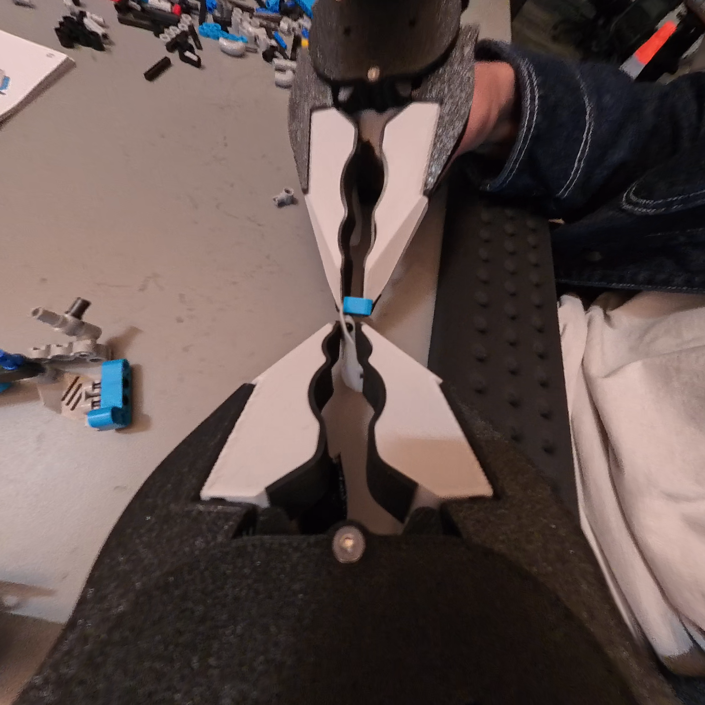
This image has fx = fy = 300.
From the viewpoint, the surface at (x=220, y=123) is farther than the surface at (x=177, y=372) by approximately 0.075 m.
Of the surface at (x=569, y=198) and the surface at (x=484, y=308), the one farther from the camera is the surface at (x=569, y=198).
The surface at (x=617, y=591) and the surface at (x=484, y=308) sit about 0.239 m from each other.
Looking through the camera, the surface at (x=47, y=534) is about 0.112 m away.
